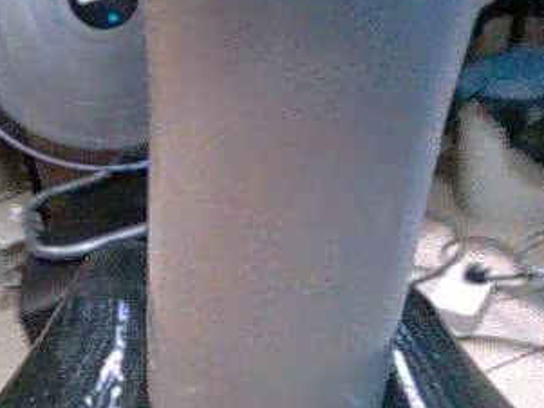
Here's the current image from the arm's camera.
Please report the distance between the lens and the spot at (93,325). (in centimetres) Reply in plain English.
The distance between the lens and the spot at (93,325) is 6.5 centimetres.
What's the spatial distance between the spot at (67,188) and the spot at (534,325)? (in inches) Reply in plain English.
Measured in 3D, the distance from the spot at (67,188) to the spot at (534,325) is 29.0 inches.
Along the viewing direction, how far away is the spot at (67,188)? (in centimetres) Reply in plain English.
The camera is separated from the spot at (67,188) by 108.4 centimetres.
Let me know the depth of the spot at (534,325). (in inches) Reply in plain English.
The spot at (534,325) has a depth from the camera of 46.4 inches.
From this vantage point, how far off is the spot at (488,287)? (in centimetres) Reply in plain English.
Relative to the camera, the spot at (488,287) sits at a depth of 122.0 centimetres.
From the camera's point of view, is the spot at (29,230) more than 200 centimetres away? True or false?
False.
